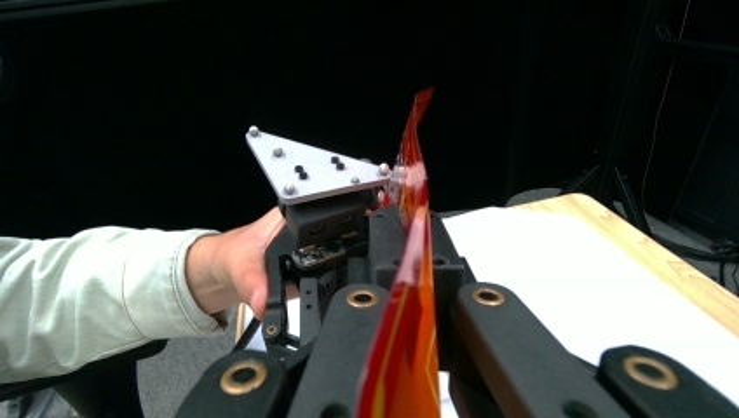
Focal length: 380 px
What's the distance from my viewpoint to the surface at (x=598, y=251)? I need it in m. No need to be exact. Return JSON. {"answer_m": 0.52}
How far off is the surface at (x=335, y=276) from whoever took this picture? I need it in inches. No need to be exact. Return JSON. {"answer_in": 9}
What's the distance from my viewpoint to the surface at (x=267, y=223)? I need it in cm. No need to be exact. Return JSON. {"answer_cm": 26}
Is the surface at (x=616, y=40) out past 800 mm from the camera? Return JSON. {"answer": true}
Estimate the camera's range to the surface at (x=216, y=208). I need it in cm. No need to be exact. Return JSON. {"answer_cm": 116}
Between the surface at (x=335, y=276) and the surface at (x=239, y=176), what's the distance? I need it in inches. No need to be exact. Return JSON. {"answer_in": 39}
